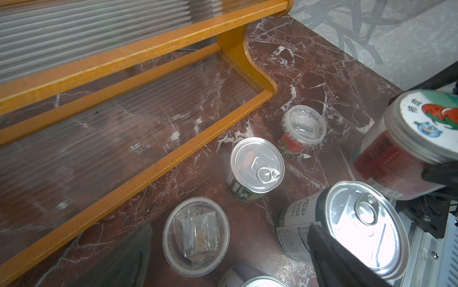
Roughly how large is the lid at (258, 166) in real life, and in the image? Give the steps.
Real span: about 7.4 cm
Edges: (241, 141), (273, 188)
Span in pixels = sqrt((273 - 241)^2 + (188 - 141)^2) = 57 px
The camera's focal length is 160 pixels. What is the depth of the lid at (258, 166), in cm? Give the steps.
Distance = focal length * real span / span in pixels = 160 * 7.4 / 57 = 20.8 cm
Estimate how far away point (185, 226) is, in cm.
17.3
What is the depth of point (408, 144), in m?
0.150
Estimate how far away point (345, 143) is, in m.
0.336
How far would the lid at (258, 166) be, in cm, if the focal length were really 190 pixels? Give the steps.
Distance = focal length * real span / span in pixels = 190 * 7.4 / 57 = 24.7 cm
